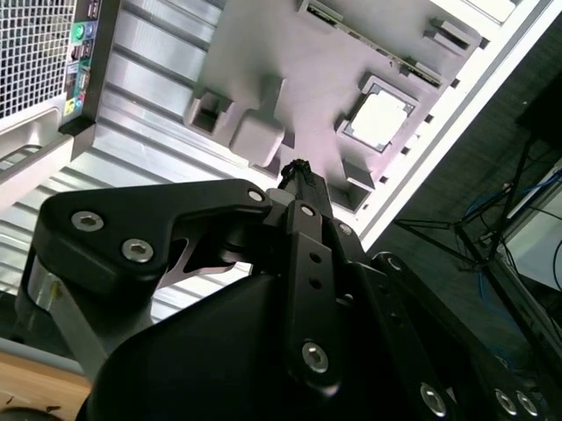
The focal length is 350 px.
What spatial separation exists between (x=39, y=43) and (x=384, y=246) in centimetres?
139.5

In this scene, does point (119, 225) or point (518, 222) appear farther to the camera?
point (518, 222)

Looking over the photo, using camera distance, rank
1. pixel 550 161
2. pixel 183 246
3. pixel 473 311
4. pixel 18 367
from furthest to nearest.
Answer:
pixel 473 311, pixel 550 161, pixel 18 367, pixel 183 246

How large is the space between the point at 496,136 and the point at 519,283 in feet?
1.68

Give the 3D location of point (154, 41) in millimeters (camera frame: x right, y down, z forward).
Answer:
(-119, -159, 329)

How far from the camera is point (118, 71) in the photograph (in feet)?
1.13

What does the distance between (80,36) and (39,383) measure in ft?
3.00

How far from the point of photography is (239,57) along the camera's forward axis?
1.075ft

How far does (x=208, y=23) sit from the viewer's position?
319 millimetres

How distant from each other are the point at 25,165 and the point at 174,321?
0.27 meters

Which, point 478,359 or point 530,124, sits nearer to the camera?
point 478,359

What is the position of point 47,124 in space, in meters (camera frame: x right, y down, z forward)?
(-0.202, -0.072, 0.299)

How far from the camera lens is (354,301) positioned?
0.10 meters

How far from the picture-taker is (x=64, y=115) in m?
0.32

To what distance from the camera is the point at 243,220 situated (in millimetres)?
110

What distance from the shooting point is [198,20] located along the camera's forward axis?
0.32 meters

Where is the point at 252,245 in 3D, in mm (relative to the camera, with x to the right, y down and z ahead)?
(-9, 12, 115)

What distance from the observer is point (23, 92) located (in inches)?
9.79

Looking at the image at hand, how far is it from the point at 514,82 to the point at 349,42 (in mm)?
1087

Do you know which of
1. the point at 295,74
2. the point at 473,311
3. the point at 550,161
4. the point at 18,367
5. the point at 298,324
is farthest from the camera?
the point at 473,311

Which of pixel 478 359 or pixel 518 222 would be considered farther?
pixel 518 222

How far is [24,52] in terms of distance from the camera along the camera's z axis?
9.16 inches

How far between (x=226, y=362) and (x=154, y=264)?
0.03 m
